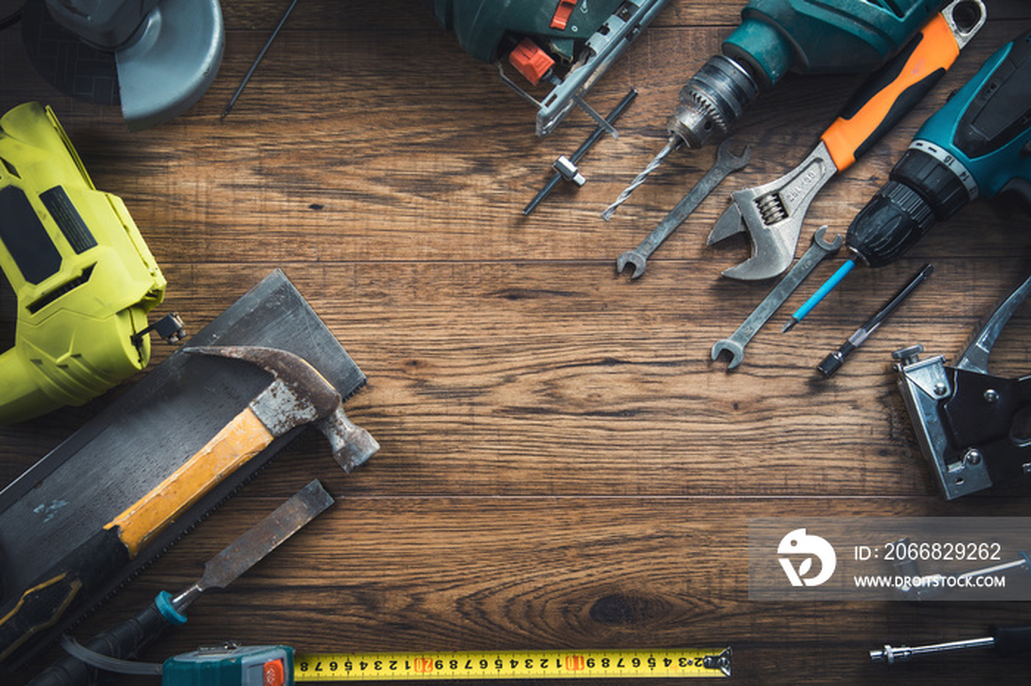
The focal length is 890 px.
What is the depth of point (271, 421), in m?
0.560
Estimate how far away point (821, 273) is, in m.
0.603
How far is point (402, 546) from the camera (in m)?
0.591
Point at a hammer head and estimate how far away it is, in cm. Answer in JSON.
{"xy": [299, 401], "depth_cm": 56.0}
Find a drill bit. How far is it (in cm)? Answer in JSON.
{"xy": [642, 175], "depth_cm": 59.9}
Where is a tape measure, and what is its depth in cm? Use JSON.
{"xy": [511, 666], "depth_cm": 58.5}
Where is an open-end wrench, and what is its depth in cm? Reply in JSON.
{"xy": [776, 298], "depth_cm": 59.6}
